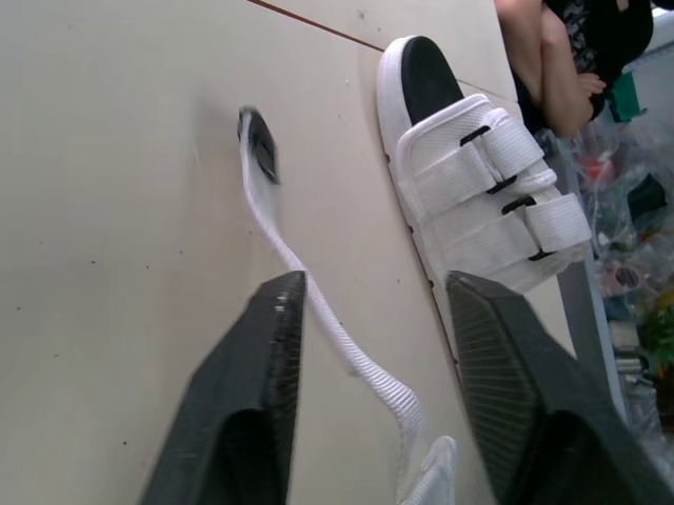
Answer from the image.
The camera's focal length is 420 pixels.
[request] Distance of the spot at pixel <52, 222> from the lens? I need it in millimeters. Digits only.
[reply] 97
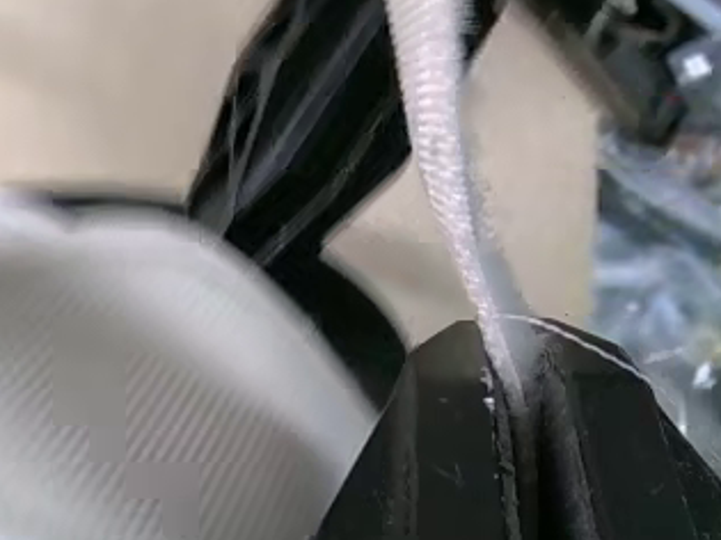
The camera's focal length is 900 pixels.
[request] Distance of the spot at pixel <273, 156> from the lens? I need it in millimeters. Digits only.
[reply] 135
